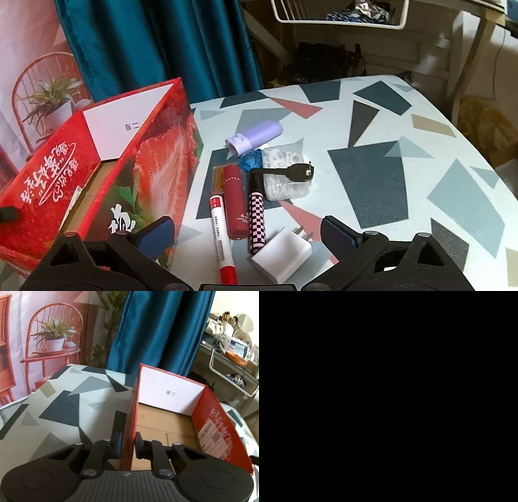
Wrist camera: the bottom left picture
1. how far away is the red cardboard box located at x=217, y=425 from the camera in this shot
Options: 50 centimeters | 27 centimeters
27 centimeters
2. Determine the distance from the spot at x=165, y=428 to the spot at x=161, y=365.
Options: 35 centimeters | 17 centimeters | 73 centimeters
35 centimeters
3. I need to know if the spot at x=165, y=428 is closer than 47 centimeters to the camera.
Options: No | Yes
Yes
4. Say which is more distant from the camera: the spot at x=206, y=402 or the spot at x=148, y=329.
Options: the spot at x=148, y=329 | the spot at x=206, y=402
the spot at x=148, y=329
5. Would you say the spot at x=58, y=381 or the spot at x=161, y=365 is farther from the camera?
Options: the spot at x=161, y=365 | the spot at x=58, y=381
the spot at x=161, y=365
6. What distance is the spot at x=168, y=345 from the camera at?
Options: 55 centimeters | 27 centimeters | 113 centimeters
55 centimeters
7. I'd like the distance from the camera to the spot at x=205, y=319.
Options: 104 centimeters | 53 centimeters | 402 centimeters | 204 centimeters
53 centimeters
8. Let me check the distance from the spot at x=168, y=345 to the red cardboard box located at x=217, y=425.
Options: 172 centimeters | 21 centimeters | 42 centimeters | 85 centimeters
42 centimeters
